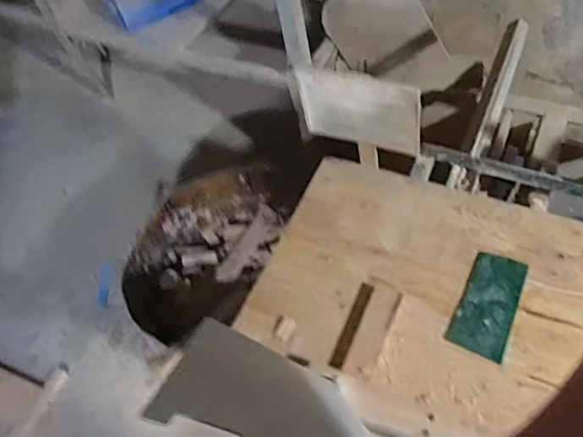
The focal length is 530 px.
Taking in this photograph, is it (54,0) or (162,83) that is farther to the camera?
(162,83)

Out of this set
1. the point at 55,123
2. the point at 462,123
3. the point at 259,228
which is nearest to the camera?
the point at 462,123

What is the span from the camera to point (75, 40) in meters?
2.16

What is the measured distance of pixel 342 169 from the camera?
1029 mm

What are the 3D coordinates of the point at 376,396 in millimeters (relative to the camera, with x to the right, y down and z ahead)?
(126, 263, 777)

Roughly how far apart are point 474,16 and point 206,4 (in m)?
0.96

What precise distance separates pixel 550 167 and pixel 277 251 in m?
0.60

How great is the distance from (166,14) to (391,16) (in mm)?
808

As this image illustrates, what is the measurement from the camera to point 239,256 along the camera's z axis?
5.246 feet

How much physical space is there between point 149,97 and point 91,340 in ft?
3.73

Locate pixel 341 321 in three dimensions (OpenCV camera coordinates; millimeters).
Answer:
(82, 170, 869)

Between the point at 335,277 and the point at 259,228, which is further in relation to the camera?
the point at 259,228

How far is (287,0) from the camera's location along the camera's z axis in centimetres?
146.6

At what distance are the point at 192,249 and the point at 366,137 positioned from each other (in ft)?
2.77

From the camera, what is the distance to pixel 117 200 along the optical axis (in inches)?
84.19

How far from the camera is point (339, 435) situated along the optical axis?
53.0 centimetres

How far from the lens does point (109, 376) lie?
166.2 cm

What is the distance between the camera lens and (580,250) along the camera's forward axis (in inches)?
34.22

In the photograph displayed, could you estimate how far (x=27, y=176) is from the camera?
2.13m

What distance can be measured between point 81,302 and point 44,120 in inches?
35.25

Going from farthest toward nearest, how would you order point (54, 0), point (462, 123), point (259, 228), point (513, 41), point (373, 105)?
point (54, 0) > point (259, 228) > point (462, 123) > point (513, 41) > point (373, 105)

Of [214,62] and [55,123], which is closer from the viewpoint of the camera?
[214,62]

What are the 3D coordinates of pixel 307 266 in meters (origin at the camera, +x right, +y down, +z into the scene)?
(0.029, 0.086, 0.950)
